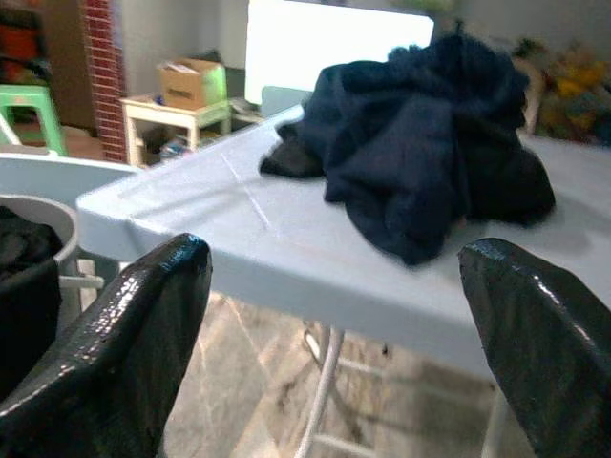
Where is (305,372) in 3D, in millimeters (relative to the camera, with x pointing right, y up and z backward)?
(0, -420, -1102)

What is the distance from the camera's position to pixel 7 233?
59.4 cm

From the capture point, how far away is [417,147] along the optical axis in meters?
0.312

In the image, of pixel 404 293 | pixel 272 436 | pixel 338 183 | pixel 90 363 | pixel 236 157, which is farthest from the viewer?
pixel 272 436

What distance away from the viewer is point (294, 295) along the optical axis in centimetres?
26.3

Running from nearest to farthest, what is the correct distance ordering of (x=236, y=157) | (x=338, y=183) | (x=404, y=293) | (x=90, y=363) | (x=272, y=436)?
(x=90, y=363) → (x=404, y=293) → (x=338, y=183) → (x=236, y=157) → (x=272, y=436)

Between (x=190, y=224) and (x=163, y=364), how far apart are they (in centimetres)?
23.9

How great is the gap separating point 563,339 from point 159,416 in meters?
0.073

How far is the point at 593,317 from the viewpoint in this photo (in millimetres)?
64

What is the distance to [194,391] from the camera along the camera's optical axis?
101.4cm

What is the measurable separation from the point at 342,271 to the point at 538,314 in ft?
0.637

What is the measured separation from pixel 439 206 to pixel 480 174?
7.7 cm

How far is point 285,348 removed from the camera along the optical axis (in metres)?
1.169

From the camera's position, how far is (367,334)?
10.06 inches

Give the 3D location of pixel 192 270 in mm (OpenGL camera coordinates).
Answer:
(-25, -10, -87)

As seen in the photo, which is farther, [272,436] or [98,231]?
[272,436]

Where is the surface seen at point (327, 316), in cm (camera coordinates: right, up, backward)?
(1.5, -6.1, -26.0)

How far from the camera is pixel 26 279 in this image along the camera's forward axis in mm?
456

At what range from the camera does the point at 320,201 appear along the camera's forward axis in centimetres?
36.1

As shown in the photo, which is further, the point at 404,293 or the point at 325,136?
the point at 325,136

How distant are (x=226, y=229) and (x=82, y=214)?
0.383ft

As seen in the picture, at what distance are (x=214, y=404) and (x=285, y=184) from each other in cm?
81.1

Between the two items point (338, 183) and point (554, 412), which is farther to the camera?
point (338, 183)
